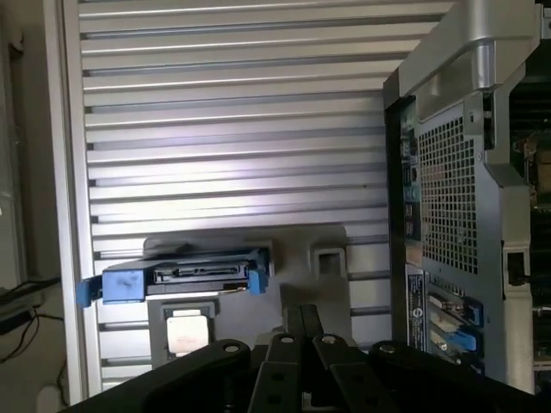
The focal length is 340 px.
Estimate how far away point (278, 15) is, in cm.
36.3
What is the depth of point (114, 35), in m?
0.37
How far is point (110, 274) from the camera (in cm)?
20.8
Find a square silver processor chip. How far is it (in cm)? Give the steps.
Position in the image: (186, 331)
Opposite edges: (167, 337), (208, 334)
Apparent span = √((208 − 167)² + (337 − 334)²) = 41 px
Physical span ≈ 4.3 cm
Distance from the camera = focal length × physical span / apparent span = 340 × 4.3 / 41 = 35.7 cm
